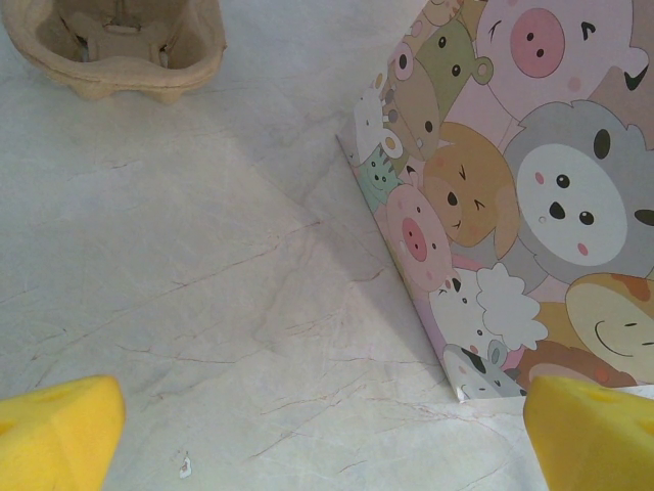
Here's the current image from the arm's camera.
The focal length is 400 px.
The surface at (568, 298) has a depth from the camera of 17 cm.
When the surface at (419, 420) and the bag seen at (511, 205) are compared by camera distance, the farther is the surface at (419, 420).
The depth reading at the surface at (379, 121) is 25 cm.
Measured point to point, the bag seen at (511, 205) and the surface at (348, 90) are 19 cm apart.
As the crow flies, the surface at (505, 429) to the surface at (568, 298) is 15 cm.
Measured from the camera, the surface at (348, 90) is 32 cm away.
